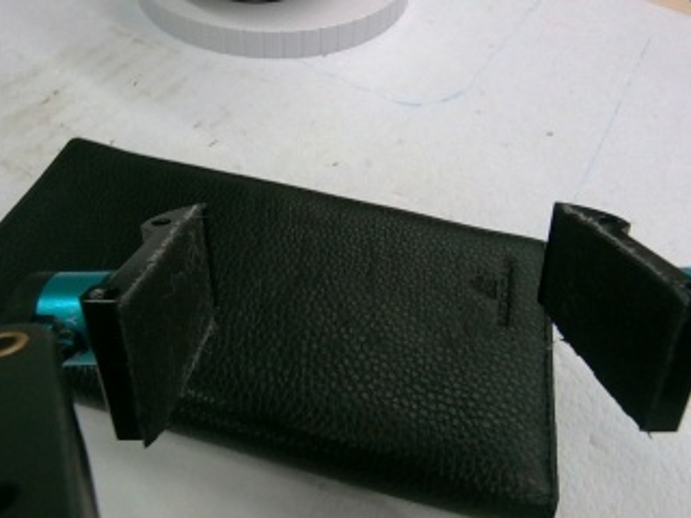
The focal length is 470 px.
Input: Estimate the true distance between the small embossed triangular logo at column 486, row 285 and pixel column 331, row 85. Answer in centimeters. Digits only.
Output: 14.0
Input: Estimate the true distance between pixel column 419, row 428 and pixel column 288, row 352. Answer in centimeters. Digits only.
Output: 4.1
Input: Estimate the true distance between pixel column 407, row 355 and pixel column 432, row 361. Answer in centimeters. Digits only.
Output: 0.8
